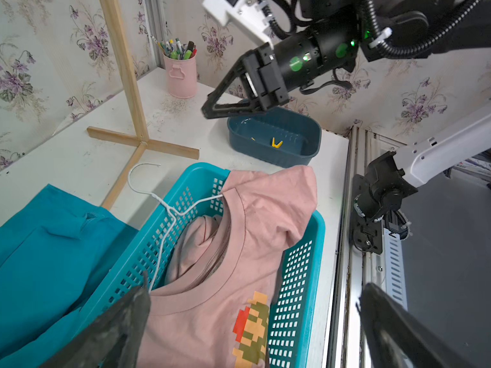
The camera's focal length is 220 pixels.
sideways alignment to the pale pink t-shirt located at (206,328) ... left: 0.067 m
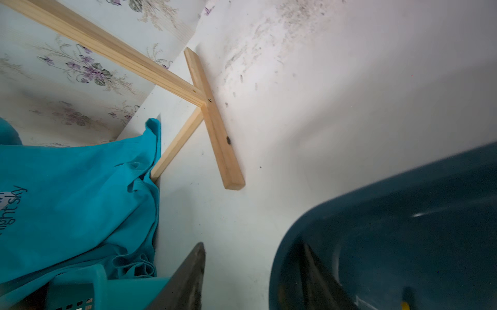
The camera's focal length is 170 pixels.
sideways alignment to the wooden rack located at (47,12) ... left: 0.155 m
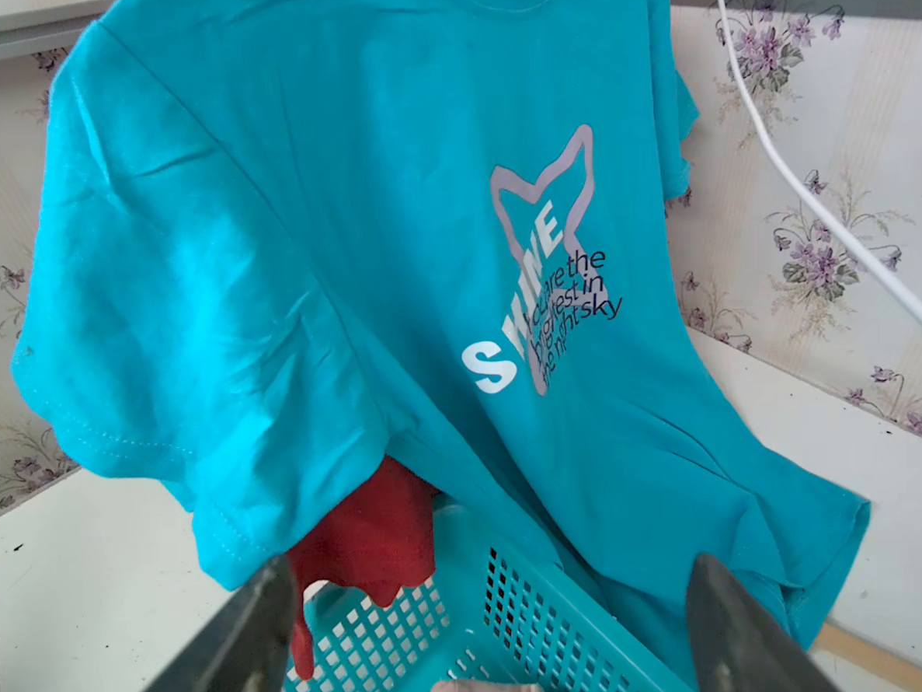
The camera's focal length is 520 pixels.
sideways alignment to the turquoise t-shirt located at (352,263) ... left: 0.061 m
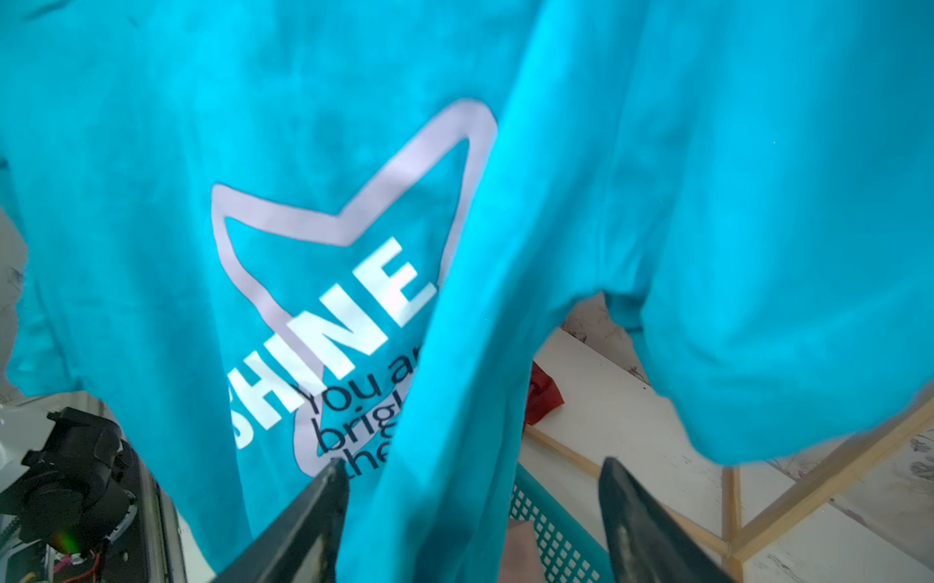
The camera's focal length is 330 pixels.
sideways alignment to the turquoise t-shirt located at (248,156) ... left: 0.088 m
